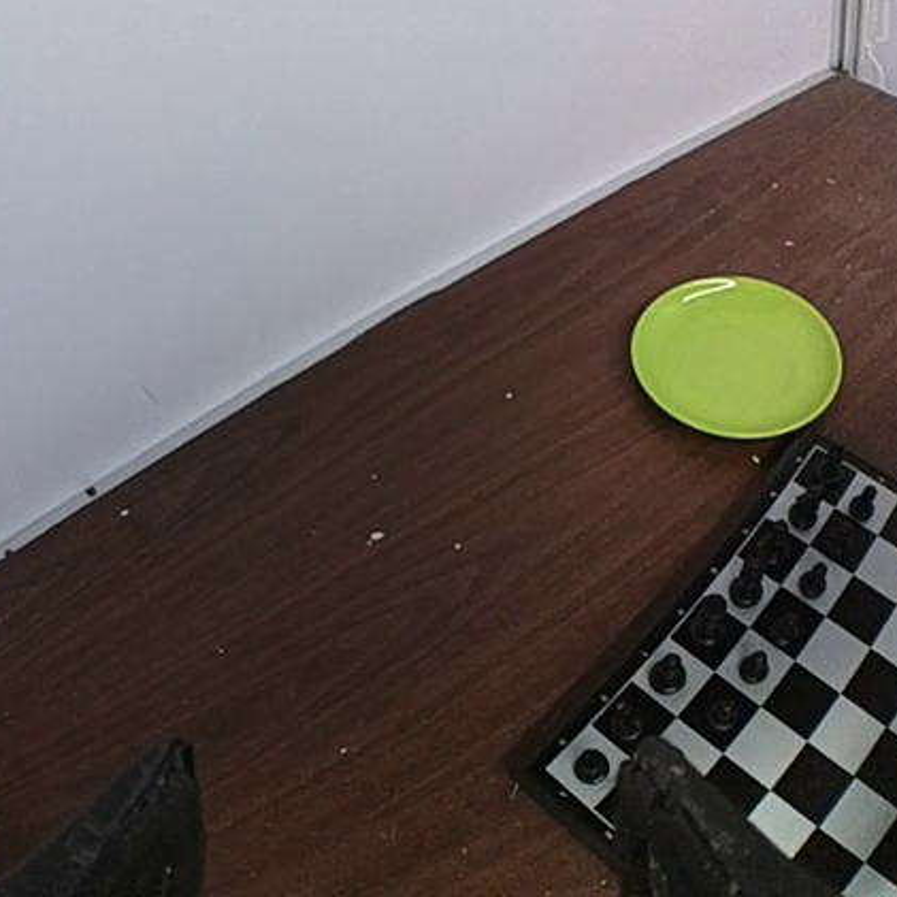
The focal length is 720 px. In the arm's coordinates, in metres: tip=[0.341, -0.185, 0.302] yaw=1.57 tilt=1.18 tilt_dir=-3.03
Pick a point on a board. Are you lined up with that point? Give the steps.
Board: pixel (891, 753)
Going straight down, the gripper lands at: (558, 891)
Gap right in the picture ≈ 0.177 m
Gap up in the picture ≈ 0.037 m
Picture right, in the arm's axes = (cos(yaw), sin(yaw)) = (cos(1.57), sin(1.57)) = (0.001, 1.000)
Picture up, in the arm's axes = (-sin(yaw), cos(yaw)) = (-1.000, 0.001)
Move = gap right × picture right + gap up × picture up = 0.177 × (0.001, 1.000) + 0.037 × (-1.000, 0.001) = (-0.037, 0.177) m
Goal = tip + move = (0.341, -0.185) + (-0.037, 0.177) = (0.304, -0.008) m
Length of the move = √((-0.037)² + 0.177²) = 0.181 m
Lined up (within 0.02 m)? 0.181 ≥ 0.02, so no
